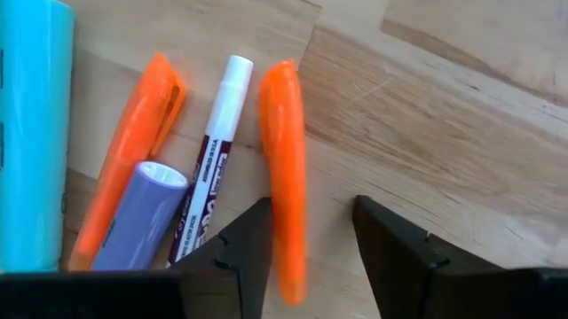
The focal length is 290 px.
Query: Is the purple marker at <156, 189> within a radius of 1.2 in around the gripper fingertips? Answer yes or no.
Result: no
